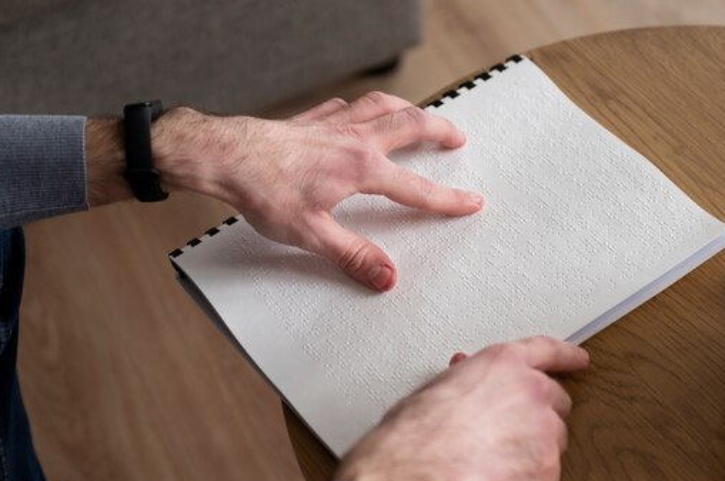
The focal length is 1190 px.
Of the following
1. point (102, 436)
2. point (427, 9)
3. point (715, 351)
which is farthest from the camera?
point (427, 9)

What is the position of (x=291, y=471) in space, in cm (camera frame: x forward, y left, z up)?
(155, 9, -30)

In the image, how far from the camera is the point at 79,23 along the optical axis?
1.66 m

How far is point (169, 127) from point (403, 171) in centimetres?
21

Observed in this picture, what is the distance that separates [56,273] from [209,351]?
280mm

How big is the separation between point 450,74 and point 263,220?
987 millimetres

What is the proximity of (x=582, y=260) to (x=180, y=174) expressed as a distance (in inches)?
13.7

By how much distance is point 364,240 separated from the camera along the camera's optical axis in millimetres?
963

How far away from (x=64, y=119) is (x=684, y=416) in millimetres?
556

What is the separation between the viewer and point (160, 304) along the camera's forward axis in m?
1.71

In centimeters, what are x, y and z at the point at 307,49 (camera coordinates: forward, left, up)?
(182, 8, 29)

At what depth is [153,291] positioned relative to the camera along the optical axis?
5.65ft

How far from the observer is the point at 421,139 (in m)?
1.04

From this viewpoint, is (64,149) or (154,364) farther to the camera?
(154,364)

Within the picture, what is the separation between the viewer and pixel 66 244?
1.79m

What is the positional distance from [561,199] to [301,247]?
8.7 inches

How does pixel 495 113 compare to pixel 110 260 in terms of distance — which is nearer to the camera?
pixel 495 113

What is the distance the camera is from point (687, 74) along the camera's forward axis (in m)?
1.08

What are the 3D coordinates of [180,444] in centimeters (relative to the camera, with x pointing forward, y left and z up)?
(159, 24, -27)

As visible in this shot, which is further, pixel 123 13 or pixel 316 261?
pixel 123 13

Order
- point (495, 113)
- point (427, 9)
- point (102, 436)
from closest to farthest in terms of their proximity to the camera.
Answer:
point (495, 113) < point (102, 436) < point (427, 9)

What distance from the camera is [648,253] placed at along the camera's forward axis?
3.09 ft

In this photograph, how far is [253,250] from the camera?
1008 millimetres
